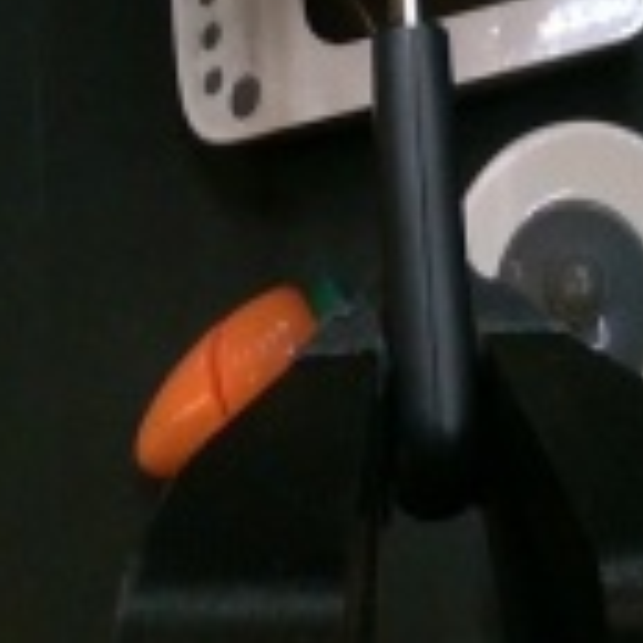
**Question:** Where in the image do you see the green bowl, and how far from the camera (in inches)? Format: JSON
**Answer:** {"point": null, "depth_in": null}

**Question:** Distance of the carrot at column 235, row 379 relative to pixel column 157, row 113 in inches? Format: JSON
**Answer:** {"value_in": 5.5}

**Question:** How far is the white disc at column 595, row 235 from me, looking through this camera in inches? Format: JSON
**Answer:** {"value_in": 14.1}

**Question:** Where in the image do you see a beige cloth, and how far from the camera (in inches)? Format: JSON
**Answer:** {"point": null, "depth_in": null}

